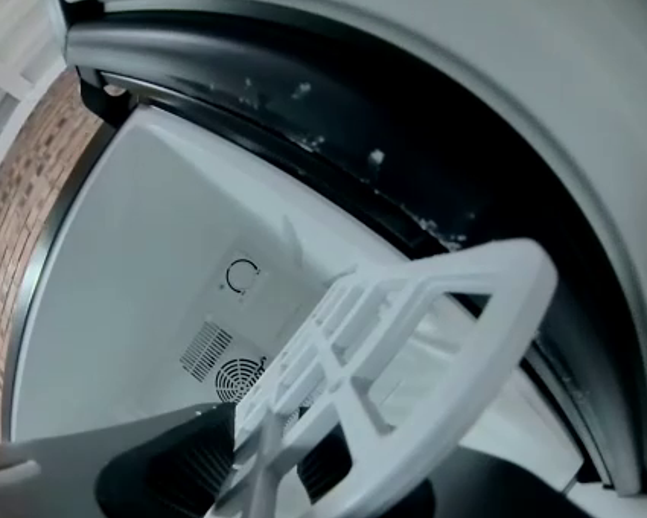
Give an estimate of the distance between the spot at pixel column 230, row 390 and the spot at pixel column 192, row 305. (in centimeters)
roughly 13.1 cm
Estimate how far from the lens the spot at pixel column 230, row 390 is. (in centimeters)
26.0 cm.
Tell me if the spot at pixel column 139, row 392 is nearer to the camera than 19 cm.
no
